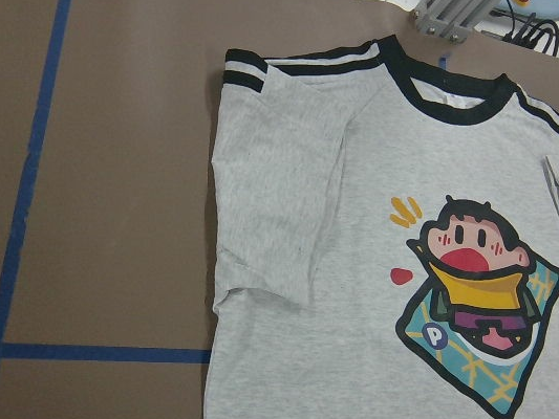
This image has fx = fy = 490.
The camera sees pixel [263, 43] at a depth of 498 mm.
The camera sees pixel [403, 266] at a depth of 450 mm.
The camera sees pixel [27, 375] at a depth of 320 mm.
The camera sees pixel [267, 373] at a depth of 370 mm.
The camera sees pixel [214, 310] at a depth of 374 mm.
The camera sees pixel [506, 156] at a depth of 549 mm.
